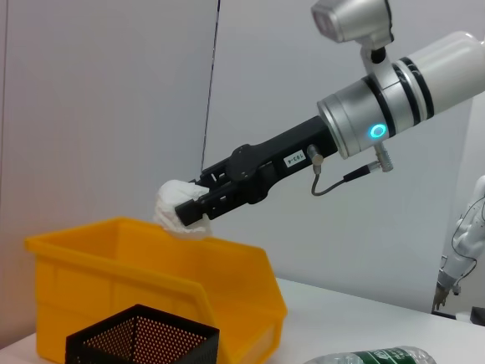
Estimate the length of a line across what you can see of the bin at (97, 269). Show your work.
Physical span: about 23.7 cm
Opposite edges: (36, 278), (280, 334)
Apparent span = sqrt((280 - 36)^2 + (334 - 278)^2) = 250 px
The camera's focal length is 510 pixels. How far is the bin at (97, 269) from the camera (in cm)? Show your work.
Depth = focal length * physical span / apparent span = 510 * 23.7 / 250 = 48.3 cm
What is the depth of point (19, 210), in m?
0.505
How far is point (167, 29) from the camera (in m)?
0.692
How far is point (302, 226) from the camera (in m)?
0.827
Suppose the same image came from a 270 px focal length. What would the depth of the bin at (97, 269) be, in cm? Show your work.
Depth = focal length * physical span / apparent span = 270 * 23.7 / 250 = 25.6 cm
